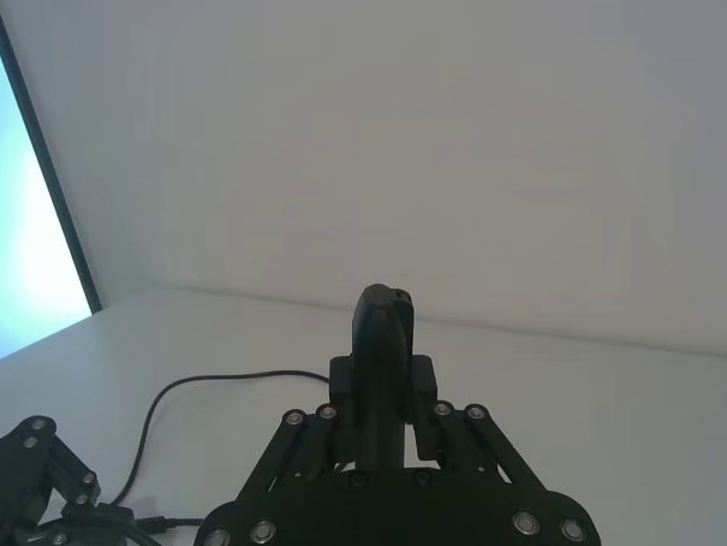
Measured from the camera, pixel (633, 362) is 47 centimeters away.
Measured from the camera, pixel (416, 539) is 10 centimeters away.
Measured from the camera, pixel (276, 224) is 67 centimeters away.
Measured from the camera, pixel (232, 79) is 59 centimeters away.
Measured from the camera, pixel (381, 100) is 53 centimeters away.
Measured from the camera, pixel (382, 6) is 49 centimeters away.
